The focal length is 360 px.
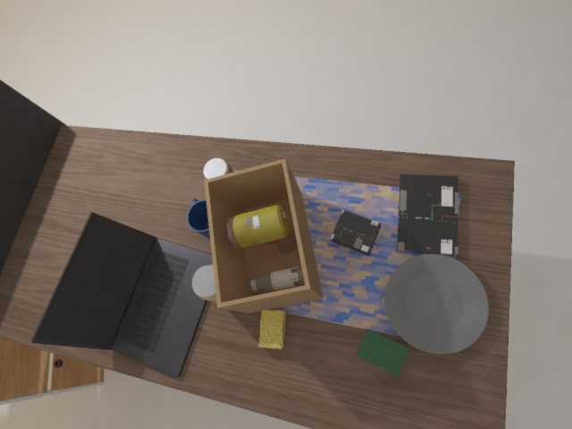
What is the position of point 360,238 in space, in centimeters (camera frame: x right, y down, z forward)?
(18.9, 6.0, 91.4)

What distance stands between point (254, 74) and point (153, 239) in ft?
4.149

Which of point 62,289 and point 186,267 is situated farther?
point 186,267

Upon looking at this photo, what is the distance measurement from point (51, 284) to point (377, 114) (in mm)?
1504

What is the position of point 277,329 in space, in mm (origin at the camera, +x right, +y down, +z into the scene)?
(-21, 286, 897)

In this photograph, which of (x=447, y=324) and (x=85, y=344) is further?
(x=85, y=344)

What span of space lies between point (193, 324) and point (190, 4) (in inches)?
82.31

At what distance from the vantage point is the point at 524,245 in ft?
4.705

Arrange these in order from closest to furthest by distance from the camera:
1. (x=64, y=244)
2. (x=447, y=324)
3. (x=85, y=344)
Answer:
(x=447, y=324) < (x=85, y=344) < (x=64, y=244)

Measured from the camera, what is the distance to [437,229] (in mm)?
902

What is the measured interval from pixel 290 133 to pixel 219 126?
396mm

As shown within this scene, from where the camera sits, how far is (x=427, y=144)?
1.648 meters

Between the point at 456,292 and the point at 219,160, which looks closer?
the point at 456,292

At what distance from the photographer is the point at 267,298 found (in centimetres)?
74.5

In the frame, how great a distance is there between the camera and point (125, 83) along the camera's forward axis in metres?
2.173

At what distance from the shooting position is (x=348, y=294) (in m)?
0.918

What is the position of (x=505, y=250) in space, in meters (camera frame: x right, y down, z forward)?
(0.530, 0.087, 0.871)

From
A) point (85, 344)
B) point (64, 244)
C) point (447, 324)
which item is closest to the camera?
point (447, 324)

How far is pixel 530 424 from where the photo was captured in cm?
125.8

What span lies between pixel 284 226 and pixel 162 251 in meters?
0.430

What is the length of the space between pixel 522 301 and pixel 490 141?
68.8cm

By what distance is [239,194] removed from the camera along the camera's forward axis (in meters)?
0.946

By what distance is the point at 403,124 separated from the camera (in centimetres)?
170.3
